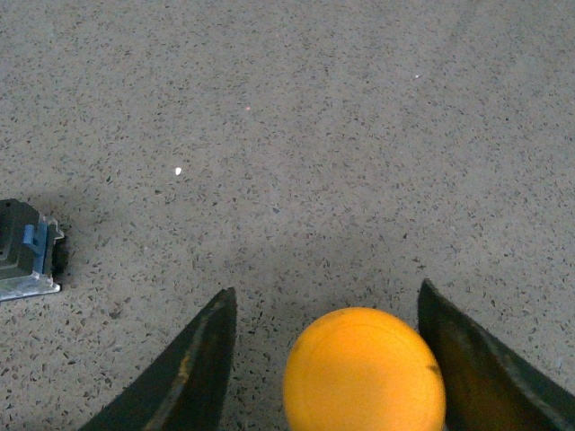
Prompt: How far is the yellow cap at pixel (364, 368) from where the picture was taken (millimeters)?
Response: Around 76 mm

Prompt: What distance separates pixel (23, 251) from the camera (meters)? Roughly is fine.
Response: Around 0.14 m

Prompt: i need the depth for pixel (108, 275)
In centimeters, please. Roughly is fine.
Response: Around 16 cm

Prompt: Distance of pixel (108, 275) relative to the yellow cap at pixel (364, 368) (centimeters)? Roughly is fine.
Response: Around 13 cm

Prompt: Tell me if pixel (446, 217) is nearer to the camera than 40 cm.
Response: Yes

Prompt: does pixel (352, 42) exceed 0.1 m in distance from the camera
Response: Yes

